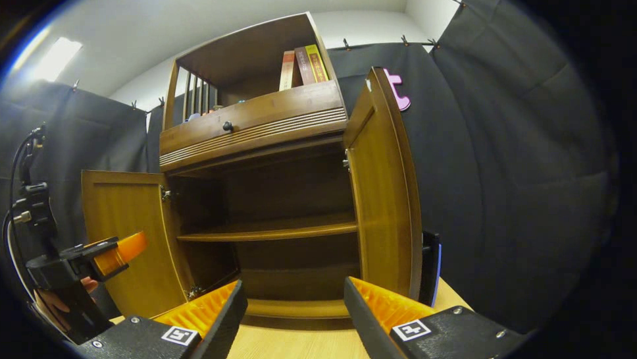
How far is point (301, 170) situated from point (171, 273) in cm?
66.8

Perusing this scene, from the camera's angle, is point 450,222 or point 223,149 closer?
point 223,149

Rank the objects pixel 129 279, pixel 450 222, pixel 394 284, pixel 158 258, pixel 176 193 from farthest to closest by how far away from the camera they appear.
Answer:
pixel 450 222 → pixel 176 193 → pixel 158 258 → pixel 129 279 → pixel 394 284

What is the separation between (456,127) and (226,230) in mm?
1140

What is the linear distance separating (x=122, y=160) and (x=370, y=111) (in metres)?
1.478

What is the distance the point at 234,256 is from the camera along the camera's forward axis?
33.59 inches

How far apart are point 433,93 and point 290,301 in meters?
1.236

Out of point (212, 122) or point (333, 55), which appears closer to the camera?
point (212, 122)

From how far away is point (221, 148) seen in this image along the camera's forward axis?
0.496 m

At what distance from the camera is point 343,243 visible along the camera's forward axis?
81.4 cm

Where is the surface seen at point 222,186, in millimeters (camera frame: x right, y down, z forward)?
(-436, 34, 888)

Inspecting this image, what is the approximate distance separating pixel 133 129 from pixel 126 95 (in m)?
1.569

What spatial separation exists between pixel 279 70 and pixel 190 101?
46.8 cm

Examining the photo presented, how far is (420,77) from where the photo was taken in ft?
3.027

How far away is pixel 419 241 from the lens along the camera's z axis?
0.161 meters

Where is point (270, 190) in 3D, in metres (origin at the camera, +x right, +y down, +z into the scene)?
(-0.206, 0.051, 0.881)

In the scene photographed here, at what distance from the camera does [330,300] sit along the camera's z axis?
573mm

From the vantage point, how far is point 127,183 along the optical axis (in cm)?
41.2

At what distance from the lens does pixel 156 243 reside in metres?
0.465

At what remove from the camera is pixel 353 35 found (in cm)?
110.3

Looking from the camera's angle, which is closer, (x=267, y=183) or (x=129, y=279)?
(x=129, y=279)

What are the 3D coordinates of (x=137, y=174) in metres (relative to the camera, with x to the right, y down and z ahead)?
(-0.519, -0.019, 0.444)

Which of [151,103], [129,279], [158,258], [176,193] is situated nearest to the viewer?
[129,279]
